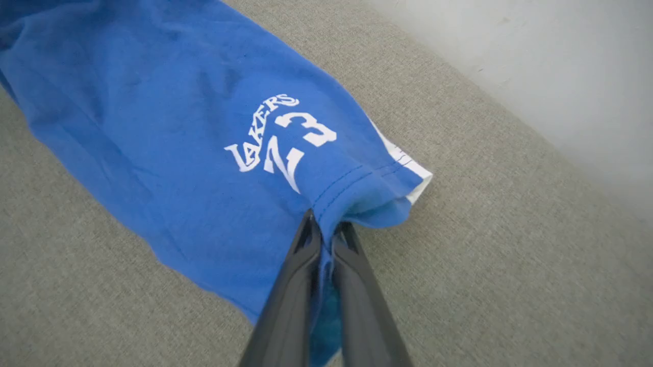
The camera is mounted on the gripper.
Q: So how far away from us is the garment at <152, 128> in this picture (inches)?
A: 6.7 inches
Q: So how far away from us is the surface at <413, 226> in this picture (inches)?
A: 6.9 inches
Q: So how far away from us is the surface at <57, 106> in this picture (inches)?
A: 6.8 inches
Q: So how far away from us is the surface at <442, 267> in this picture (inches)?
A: 6.5 inches
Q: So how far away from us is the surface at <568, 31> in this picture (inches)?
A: 8.8 inches
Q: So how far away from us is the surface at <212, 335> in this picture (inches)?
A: 6.0 inches
